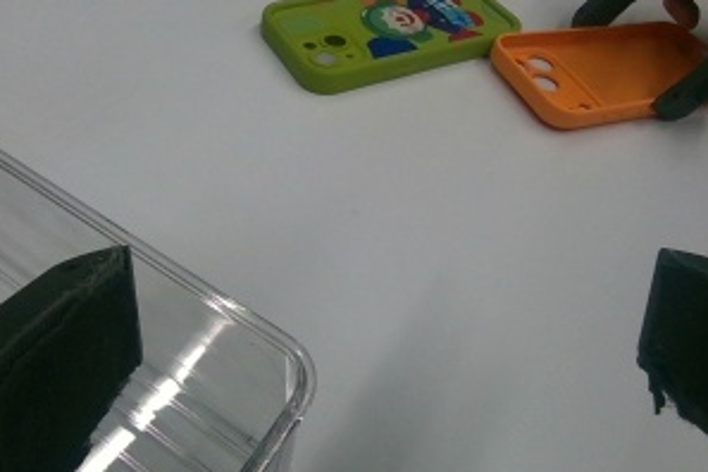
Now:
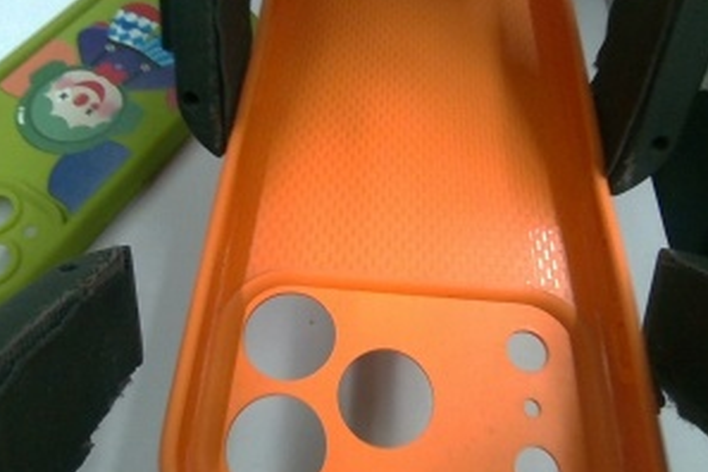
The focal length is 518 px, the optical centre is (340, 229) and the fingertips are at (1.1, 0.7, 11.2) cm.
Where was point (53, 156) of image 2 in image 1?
[375, 34]
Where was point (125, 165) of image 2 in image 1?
[413, 52]
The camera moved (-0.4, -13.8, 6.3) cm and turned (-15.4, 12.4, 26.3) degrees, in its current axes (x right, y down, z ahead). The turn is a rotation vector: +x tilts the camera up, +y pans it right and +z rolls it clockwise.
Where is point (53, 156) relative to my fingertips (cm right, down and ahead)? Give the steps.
Same point in image 1: (375, 34)
Lens distortion: small
Without the rotation = (375, 34) rotated by (15.4, -12.4, -26.3) degrees = (118, -118)
Disparity in y = -118 − 156 = -274 px
Pixels from centre = -118 − 229 = -347 px
Depth = (focal length × move down − pixels from centre × move ahead) / disparity = (518 × (-13.8) − (-347) × 6.3) / (-274) = (-7148.4 − (-2186.1)) / (-274) = -4962.3 / (-274) = 18.1 cm
Right of the camera = (x − centre x) × depth / focal length = (53 − 340) × 18.1 / 518 = -10.0 cm
Down from the camera = (y − centre y) × depth / focal length = (156 − 229) × 18.1 / 518 = -2.6 cm
From the fingertips = (right, down, depth) − fingertips = (-10.0, -2.6, 18.1) − (1.1, 0.7, 11.2) = (-11.1, -3.3, 6.9) cm
Between the fingers? no
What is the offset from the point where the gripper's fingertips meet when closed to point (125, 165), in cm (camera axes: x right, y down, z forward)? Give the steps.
Same point in image 1: (413, 52)
Lens distortion: small
Without the rotation = (413, 52) rotated by (15.4, -12.4, -26.3) degrees = (171, -112)
Disparity in y = -112 − 165 = -277 px
Pixels from centre = -112 − 229 = -341 px
Depth = (focal length × move down − pixels from centre × move ahead) / disparity = (518 × (-13.8) − (-341) × 6.3) / (-277) = (-7148.4 − (-2148.3)) / (-277) = -5000.1 / (-277) = 18.1 cm
Right of the camera = (x − centre x) × depth / focal length = (125 − 340) × 18.1 / 518 = -7.5 cm
Down from the camera = (y − centre y) × depth / focal length = (165 − 229) × 18.1 / 518 = -2.2 cm
From the fingertips = (right, down, depth) − fingertips = (-7.5, -2.2, 18.1) − (1.1, 0.7, 11.2) = (-8.6, -2.9, 6.9) cm
Between the fingers? no
